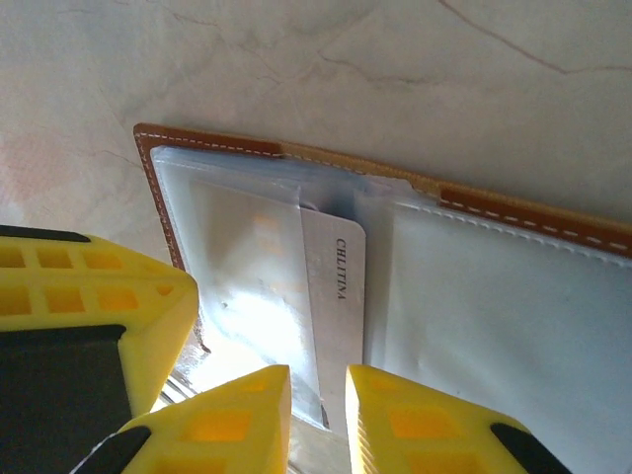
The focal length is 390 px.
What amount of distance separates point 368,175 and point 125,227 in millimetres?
138

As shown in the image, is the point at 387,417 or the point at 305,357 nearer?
the point at 387,417

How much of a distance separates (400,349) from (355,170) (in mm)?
48

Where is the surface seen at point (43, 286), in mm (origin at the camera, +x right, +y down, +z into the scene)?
(-66, 12, 95)

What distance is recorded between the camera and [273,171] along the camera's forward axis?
9.9 cm

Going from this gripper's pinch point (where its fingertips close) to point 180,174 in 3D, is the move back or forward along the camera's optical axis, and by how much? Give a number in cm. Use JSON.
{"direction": "forward", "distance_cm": 2.7}

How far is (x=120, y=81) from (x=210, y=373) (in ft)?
0.457

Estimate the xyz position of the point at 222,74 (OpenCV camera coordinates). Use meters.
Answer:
(-0.023, -0.042, 0.100)

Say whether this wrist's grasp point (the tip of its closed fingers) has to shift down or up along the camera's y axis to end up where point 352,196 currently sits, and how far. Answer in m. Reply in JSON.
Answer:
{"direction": "up", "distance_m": 0.045}

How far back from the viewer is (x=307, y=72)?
8.5 centimetres

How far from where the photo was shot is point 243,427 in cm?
6.7

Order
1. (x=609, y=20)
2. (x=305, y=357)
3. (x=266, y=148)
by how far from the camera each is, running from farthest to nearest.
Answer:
(x=305, y=357) > (x=266, y=148) > (x=609, y=20)

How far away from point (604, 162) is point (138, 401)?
4.54 inches

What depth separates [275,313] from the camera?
124 mm

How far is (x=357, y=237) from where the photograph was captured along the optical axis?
90mm

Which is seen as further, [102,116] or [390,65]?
[102,116]

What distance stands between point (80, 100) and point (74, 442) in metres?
0.121

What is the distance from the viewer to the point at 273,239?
4.19 inches

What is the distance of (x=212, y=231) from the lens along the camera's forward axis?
0.123 m

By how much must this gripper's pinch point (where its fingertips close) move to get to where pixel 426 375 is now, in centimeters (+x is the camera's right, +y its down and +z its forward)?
(2.8, 0.1, 0.8)

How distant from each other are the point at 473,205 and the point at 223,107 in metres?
0.069

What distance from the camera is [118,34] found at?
0.117 meters

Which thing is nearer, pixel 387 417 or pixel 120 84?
pixel 387 417

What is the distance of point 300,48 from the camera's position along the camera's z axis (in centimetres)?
8.3

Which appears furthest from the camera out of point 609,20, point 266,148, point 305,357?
point 305,357

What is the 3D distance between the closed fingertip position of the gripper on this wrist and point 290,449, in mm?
126

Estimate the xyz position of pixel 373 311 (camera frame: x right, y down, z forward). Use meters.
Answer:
(0.016, 0.019, 0.100)
